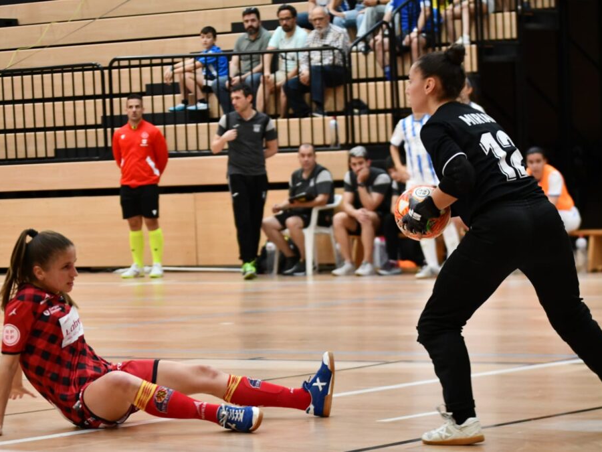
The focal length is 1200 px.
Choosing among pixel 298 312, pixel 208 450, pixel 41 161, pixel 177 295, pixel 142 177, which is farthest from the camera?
pixel 41 161

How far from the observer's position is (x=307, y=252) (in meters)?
15.6

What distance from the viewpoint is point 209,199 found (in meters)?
17.3

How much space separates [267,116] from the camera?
50.3 feet

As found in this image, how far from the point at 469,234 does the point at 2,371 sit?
6.11ft

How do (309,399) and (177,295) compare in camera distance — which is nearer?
(309,399)

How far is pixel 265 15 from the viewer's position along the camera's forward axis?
2004 cm

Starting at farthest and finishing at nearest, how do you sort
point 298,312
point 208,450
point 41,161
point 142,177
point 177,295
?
point 41,161 → point 142,177 → point 177,295 → point 298,312 → point 208,450

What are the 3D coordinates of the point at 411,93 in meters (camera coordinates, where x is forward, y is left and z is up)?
(4.66, -0.43, 0.51)

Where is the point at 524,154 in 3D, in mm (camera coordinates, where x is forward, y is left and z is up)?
(18051, -3361, 1075)

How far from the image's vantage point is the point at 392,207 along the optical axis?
15.1 m

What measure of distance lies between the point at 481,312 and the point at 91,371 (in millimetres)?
5392

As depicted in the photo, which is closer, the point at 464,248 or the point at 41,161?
the point at 464,248

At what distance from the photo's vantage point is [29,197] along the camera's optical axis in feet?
62.0

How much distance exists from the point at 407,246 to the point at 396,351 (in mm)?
8399

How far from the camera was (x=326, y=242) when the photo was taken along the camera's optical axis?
647 inches

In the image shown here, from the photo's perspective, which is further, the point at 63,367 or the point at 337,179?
the point at 337,179

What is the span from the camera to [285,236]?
53.1 ft

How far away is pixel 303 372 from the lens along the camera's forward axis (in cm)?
630

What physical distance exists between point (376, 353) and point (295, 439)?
2712 millimetres

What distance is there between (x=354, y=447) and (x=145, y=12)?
57.2 feet

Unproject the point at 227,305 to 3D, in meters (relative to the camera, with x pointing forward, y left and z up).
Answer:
(11.10, 0.68, -0.73)

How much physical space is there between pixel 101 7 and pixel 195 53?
397 cm
